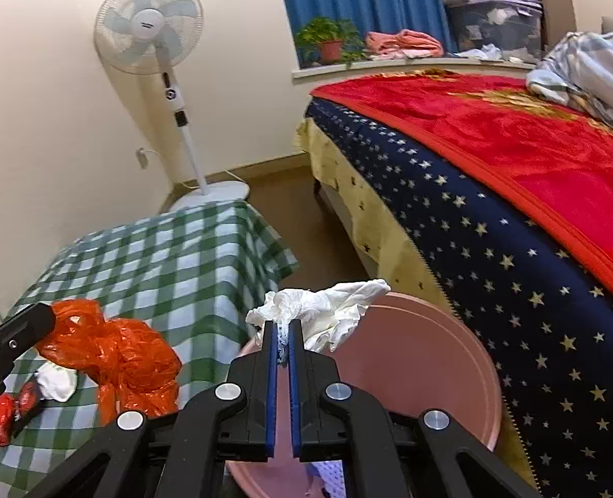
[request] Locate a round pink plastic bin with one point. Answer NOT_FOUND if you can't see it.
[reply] (431, 354)
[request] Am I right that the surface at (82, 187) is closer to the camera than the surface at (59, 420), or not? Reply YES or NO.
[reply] NO
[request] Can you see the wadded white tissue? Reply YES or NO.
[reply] YES
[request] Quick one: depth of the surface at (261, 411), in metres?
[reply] 0.071
